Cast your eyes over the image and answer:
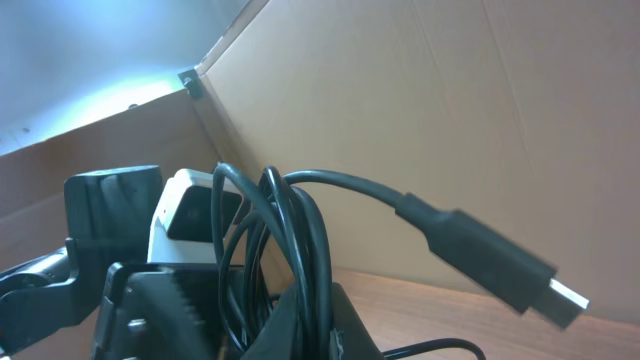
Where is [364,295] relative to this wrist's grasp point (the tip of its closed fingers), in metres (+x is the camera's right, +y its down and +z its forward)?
(0.127, 0.275, 0.767)

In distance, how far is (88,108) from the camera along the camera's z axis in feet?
6.585

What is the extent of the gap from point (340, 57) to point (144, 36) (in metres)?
2.094

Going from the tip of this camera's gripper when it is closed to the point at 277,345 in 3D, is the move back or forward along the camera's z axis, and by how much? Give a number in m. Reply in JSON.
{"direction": "back", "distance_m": 0.036}

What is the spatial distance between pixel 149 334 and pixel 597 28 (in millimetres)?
523

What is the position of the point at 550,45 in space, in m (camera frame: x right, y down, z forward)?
(0.297, -0.170, 0.408)

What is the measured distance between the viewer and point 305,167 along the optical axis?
0.929 metres

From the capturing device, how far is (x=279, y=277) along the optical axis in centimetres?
116.9

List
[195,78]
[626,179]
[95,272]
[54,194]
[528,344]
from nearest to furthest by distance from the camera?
1. [95,272]
2. [626,179]
3. [528,344]
4. [54,194]
5. [195,78]

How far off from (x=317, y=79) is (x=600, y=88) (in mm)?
496

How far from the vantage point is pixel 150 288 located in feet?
0.552

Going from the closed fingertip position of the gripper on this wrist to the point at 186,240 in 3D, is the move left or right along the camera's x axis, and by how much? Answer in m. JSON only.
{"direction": "left", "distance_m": 0.087}

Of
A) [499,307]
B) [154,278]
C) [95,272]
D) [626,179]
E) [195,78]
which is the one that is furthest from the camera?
[195,78]

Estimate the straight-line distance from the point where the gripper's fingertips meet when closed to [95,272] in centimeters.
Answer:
24.3

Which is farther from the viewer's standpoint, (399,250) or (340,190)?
(340,190)

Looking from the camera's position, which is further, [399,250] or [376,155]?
[399,250]

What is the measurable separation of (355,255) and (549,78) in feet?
2.213

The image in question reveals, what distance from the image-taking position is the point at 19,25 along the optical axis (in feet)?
6.012

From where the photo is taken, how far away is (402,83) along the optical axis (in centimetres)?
58.3

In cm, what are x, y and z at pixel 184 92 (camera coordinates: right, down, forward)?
(-43.4, -28.5, 106.1)

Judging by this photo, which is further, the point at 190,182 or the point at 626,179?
the point at 626,179

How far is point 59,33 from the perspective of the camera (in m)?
1.931

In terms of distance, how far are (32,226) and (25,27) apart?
1.722m

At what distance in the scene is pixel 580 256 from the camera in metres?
0.503

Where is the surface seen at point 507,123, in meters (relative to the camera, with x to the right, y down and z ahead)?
(0.289, -0.084, 0.488)

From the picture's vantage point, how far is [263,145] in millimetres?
1040

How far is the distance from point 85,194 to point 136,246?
0.187 feet
